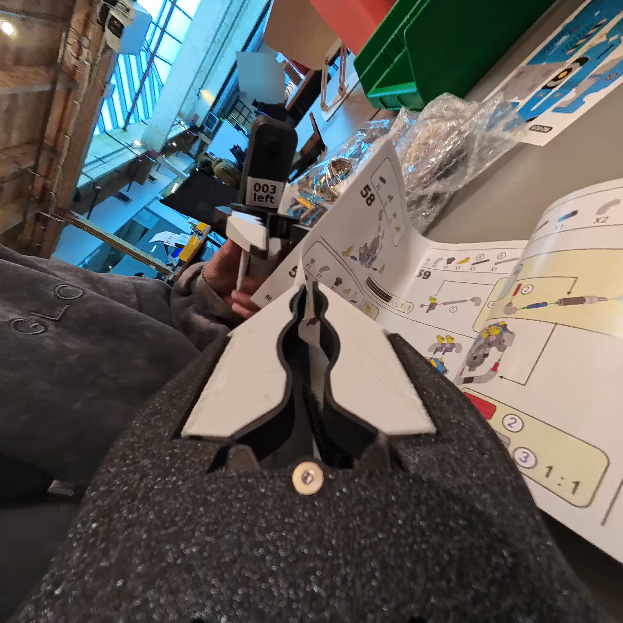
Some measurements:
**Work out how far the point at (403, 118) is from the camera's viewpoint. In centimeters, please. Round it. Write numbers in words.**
Thirty-four centimetres.

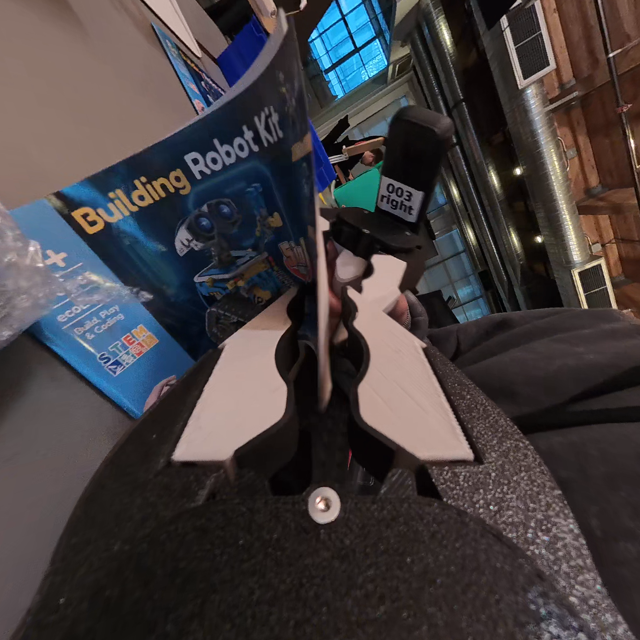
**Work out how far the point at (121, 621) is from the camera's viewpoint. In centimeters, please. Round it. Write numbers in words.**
Four centimetres.

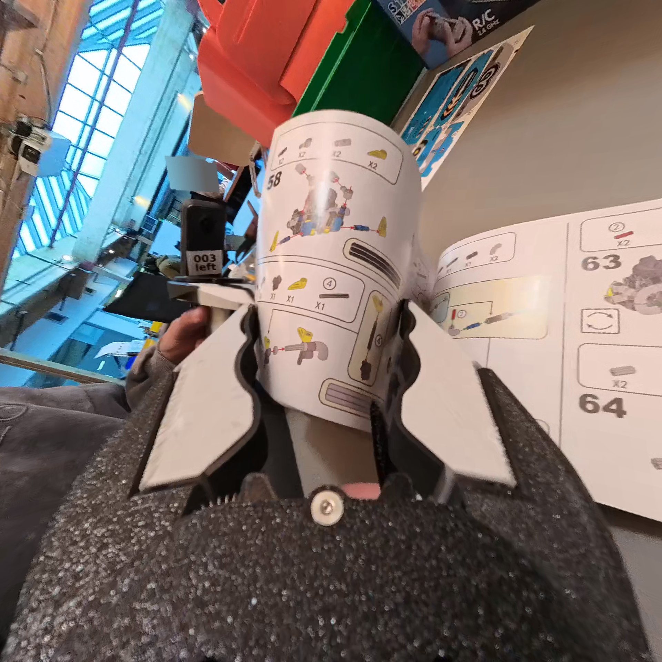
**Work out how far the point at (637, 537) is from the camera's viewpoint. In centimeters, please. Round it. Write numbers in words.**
Nine centimetres.

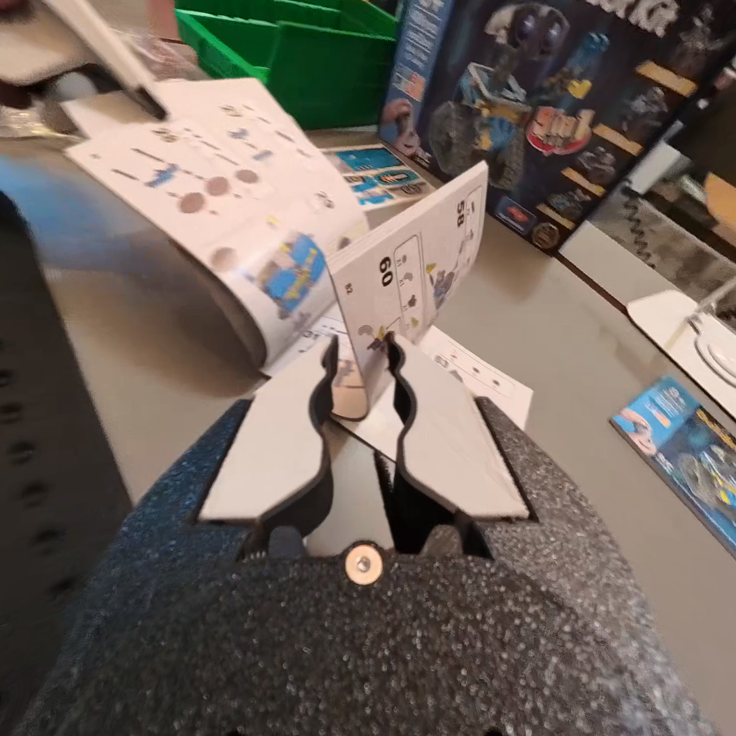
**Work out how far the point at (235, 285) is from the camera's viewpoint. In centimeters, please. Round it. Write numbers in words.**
Seventeen centimetres.

